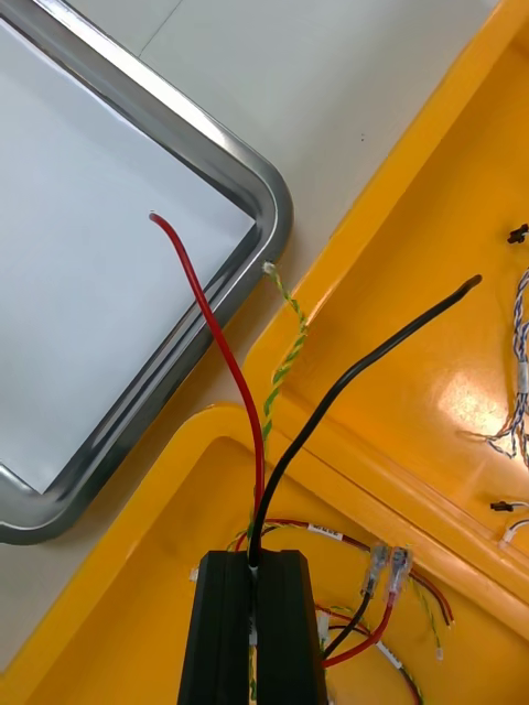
Measured in 3D, the distance from pixel (105, 286) to pixel (464, 134) is 247 millimetres.
Comparing how far pixel (23, 435) and pixel (449, 577) are from the camera, the nearer is pixel (449, 577).
Pixel (158, 231) lies at roughly 263 millimetres from the camera.
For pixel (374, 475) versus pixel (105, 286), closer to the camera is pixel (374, 475).
The depth at pixel (464, 134) is 277 millimetres.
The depth at pixel (452, 271) is 279 millimetres.
